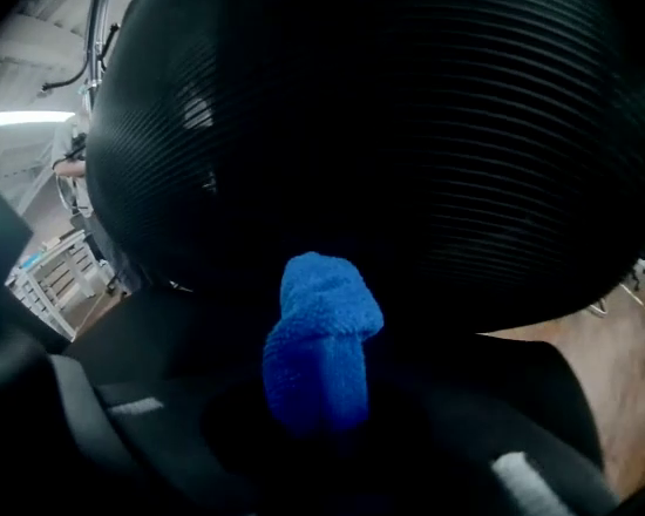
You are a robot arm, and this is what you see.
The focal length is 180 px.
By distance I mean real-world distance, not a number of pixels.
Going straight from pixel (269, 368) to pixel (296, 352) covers 1.5 cm.
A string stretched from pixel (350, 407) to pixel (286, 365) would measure 3.1 cm.
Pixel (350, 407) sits 5.6 cm from the camera.
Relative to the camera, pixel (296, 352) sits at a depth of 6.2 cm.
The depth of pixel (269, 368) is 6.4 cm.
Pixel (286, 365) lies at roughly 6.2 cm from the camera.
